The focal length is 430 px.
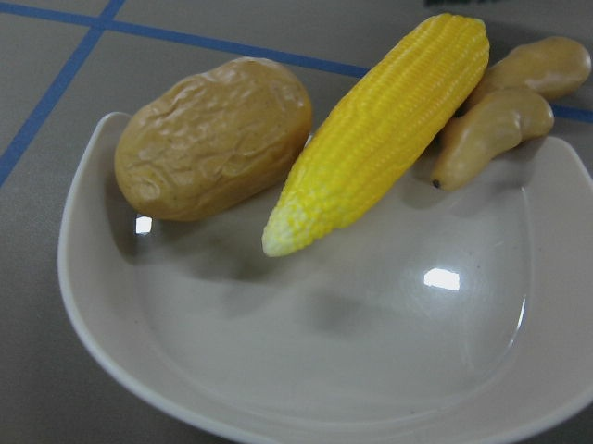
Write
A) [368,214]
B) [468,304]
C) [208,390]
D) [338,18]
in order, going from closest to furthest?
[208,390] < [468,304] < [368,214] < [338,18]

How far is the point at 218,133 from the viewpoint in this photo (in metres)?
0.181

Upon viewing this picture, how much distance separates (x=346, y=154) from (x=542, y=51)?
158mm

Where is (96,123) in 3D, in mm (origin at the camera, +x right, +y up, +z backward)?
(-115, 58, -247)

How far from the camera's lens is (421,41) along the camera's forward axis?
8.95 inches

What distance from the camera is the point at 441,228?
224 mm

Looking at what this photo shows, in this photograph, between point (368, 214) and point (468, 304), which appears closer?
point (468, 304)

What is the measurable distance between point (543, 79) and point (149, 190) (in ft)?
0.740

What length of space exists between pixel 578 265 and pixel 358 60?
0.177 m

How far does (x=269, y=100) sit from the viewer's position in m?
0.188

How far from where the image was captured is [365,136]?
19.2 cm

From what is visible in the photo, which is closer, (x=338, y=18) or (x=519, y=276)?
(x=519, y=276)

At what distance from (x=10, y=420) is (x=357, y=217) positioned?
0.164 metres

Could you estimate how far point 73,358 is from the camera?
0.184m

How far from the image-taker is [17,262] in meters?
0.204

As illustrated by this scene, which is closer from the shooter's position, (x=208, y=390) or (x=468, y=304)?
(x=208, y=390)

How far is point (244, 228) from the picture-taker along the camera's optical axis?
0.218 m

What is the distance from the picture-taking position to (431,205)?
0.231 meters

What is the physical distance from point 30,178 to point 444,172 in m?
0.216

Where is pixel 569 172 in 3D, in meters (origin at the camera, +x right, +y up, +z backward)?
(0.148, 0.028, -0.233)

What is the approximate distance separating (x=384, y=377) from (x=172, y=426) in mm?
90

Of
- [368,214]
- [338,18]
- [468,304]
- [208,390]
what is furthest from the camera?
[338,18]

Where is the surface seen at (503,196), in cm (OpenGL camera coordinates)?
(11.3, 1.5, -23.6)
